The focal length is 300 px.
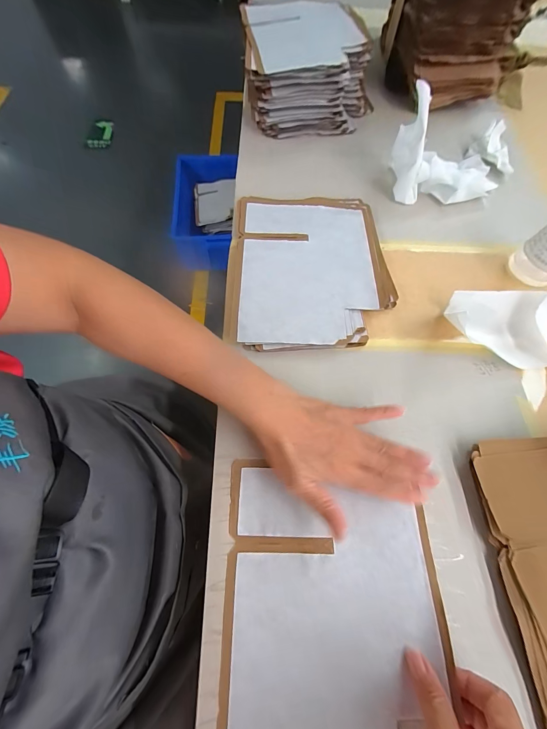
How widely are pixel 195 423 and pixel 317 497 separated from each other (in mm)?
250

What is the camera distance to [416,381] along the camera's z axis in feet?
1.21

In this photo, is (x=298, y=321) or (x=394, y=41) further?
(x=394, y=41)

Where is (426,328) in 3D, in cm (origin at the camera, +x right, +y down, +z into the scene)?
(20.2, -4.8, 39.5)

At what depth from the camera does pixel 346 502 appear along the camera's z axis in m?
0.30

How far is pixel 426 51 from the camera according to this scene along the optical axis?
52.4 centimetres

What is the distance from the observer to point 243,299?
1.243 ft

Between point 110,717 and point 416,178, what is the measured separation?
28.60 inches

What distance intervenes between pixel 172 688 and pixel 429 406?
416 mm

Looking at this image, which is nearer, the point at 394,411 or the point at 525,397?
the point at 394,411

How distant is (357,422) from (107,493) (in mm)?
247

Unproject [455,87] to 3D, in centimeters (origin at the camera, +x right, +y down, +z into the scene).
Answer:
(33.9, -51.8, 55.1)

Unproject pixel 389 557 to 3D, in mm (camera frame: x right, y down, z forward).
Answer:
(110, 183, 289)

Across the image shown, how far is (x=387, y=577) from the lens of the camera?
282mm

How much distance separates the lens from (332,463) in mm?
282

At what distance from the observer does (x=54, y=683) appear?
0.682 feet

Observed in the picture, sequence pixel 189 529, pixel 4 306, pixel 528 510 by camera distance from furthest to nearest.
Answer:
1. pixel 189 529
2. pixel 528 510
3. pixel 4 306

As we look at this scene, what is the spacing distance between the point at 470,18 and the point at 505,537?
76.1 cm

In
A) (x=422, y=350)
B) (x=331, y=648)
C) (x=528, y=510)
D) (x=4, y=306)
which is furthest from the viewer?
(x=422, y=350)

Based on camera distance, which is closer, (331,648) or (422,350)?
(331,648)

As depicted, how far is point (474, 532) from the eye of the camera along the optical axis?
0.30 metres

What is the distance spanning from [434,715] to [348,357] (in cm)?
30.3

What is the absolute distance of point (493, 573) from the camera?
288 mm
